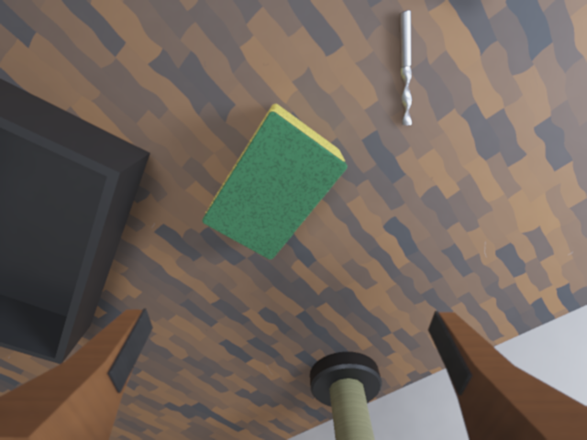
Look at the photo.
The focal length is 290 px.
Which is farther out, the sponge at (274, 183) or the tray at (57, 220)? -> tray
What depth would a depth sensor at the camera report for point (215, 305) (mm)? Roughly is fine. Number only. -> 322
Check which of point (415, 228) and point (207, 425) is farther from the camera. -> point (207, 425)
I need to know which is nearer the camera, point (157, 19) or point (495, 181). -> point (157, 19)
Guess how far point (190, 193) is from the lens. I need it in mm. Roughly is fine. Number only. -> 258
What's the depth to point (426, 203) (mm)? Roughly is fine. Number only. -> 264
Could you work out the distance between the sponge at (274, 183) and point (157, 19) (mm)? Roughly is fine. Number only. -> 135
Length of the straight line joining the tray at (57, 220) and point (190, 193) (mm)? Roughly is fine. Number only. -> 127
